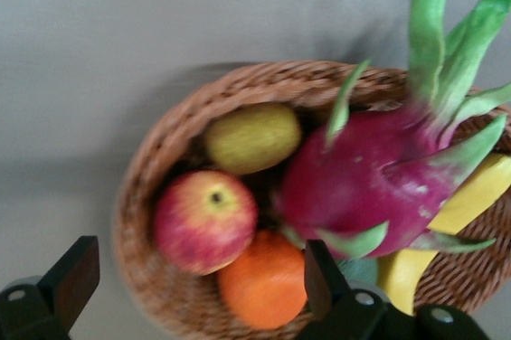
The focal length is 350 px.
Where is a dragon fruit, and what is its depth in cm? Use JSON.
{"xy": [373, 174], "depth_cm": 20.7}
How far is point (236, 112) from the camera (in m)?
0.242
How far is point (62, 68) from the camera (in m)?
0.264
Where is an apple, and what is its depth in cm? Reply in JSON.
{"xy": [206, 211], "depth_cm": 23.1}
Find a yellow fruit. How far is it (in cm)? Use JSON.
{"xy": [254, 136], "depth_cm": 23.1}
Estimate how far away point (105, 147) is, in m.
0.286
